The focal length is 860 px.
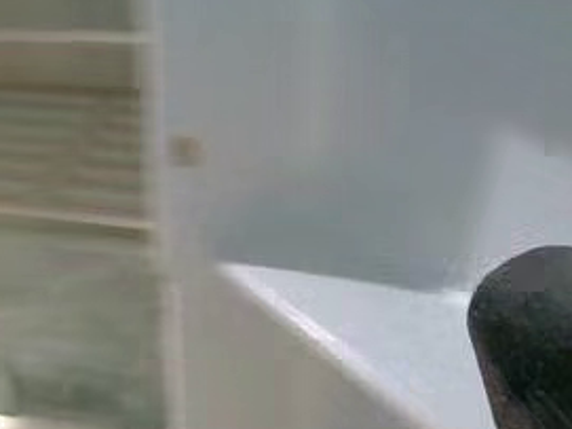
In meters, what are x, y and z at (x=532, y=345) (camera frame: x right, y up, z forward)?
(0.024, -0.013, 0.090)

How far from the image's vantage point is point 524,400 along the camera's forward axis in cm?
9.2

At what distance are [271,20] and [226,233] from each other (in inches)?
4.06

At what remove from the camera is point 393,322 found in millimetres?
368

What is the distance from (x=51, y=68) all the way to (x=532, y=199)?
662 millimetres

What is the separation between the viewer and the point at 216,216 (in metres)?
0.398

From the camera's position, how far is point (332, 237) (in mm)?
387

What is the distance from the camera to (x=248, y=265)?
1.325 ft

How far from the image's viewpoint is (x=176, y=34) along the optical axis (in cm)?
36.0

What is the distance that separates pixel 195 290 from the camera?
42.0 cm

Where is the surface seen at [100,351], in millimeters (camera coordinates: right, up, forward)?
(-166, -123, 742)

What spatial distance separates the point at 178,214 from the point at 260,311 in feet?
0.196

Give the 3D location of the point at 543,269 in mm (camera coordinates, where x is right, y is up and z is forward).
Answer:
(27, -6, 98)

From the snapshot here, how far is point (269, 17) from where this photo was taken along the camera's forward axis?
34.9 centimetres

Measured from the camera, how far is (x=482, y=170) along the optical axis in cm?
34.7

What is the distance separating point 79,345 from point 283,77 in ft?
1.508

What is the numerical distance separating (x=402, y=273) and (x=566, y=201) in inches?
3.15
